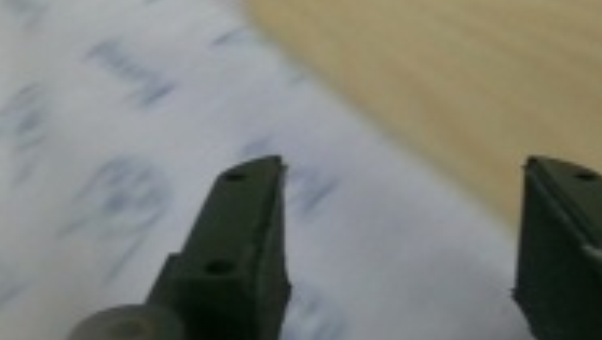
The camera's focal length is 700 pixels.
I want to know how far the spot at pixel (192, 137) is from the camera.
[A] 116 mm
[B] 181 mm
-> B
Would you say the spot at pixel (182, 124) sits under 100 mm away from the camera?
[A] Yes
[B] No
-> B
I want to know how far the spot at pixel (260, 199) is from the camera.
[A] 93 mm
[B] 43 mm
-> A
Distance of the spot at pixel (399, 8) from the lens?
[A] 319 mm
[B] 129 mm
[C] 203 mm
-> C
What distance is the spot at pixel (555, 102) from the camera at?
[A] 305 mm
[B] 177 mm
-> B
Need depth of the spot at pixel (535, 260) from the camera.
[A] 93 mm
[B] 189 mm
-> A
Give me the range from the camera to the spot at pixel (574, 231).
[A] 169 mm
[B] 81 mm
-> B
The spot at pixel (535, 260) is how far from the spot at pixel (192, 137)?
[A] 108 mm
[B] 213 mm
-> A
